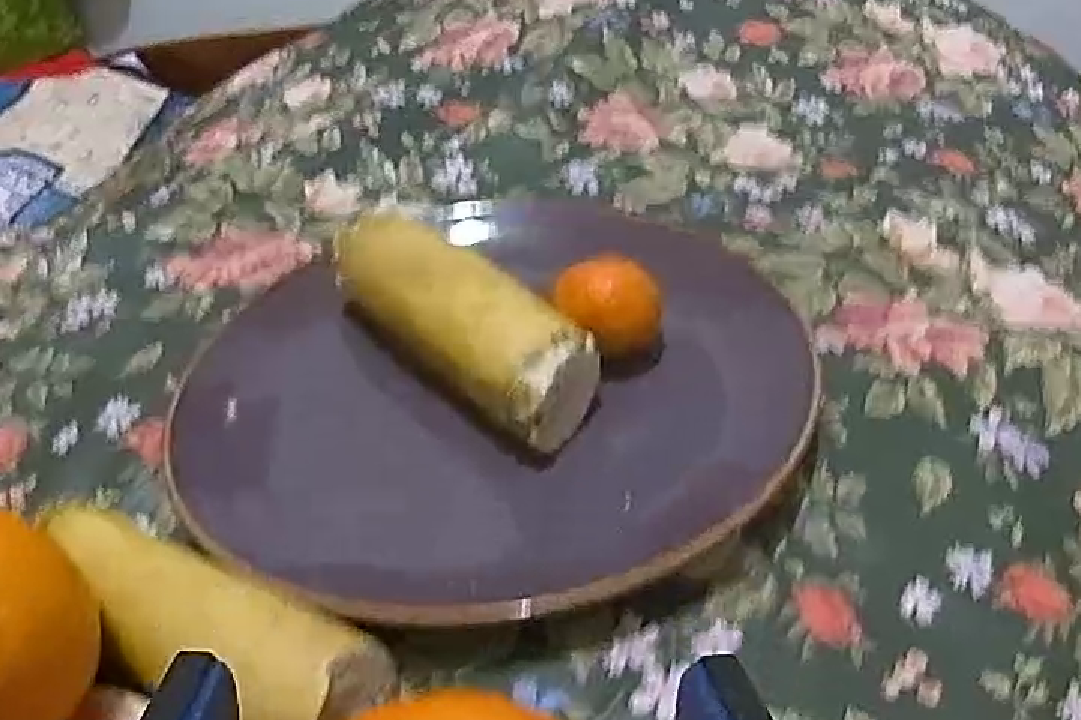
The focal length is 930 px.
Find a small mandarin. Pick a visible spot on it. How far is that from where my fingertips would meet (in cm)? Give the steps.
Where the fingertips would meet: at (457, 708), depth: about 12.9 cm
Small mandarin: at (607, 300), depth: about 26.9 cm
Ahead = object depth - fingertip depth = 26.9 - 12.9 = 14.0 cm
Right of the fingertips: about 4.5 cm
Down from the fingertips: about -8.1 cm
Total distance = sqrt(ahead^2 + right^2 + down^2) = sqrt(14.0^2 + 4.5^2 + (-8.1)^2) = 16.8 cm
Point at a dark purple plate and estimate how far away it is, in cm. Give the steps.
Pixel: (370, 509)
Edge pixels: (166, 449), (817, 377)
Span in pixels = sqrt((817 - 166)^2 + (449 - 377)^2) = 655 px
Real span: about 19.0 cm
Depth = focal length * real span / span in pixels = 930 * 19.0 / 655 = 27.0 cm
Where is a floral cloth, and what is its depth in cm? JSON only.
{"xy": [1003, 429], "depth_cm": 25.4}
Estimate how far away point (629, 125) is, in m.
0.459
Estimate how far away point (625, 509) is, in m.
0.239
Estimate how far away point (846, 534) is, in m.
0.230
